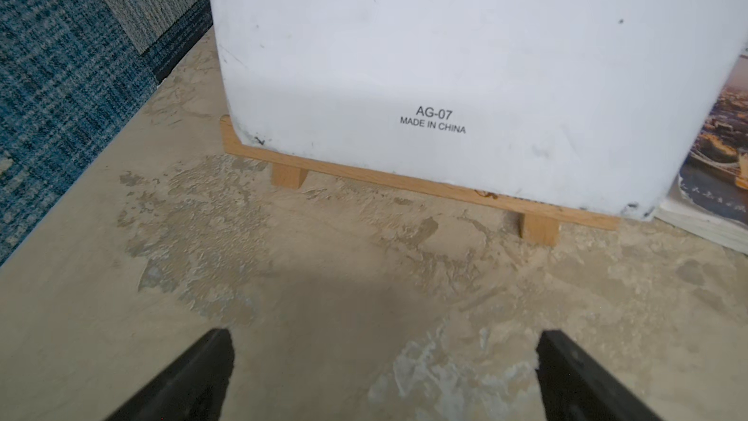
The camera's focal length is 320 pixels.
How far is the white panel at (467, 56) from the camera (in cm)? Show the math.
Real size ≈ 17.5 cm
Edges: (218, 56), (738, 56)
Apparent size = 738 − 218 = 520 px
Depth = focal length × real size / apparent size = 320 × 17.5 / 520 = 10.8 cm
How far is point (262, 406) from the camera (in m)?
0.14
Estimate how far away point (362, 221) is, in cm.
19.0
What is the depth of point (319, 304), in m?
0.16
